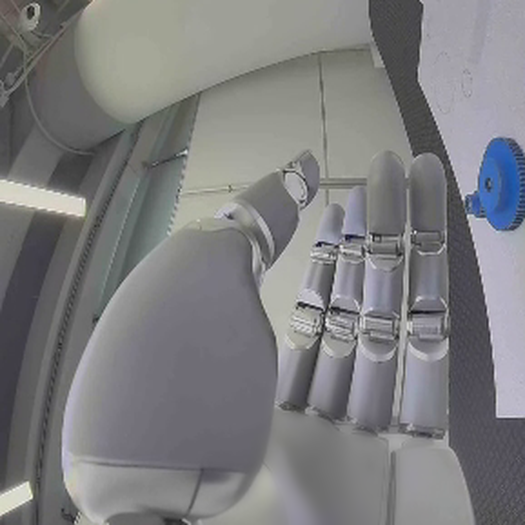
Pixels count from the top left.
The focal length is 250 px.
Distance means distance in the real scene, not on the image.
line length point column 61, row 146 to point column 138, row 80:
1.00 metres
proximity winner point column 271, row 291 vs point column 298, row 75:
Point column 271, row 291
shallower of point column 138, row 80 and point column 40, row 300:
Point column 138, row 80
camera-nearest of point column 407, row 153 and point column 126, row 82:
Point column 407, row 153
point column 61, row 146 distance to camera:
1.58 metres
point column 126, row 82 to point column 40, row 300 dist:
1.57 metres
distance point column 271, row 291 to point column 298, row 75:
1.09 metres
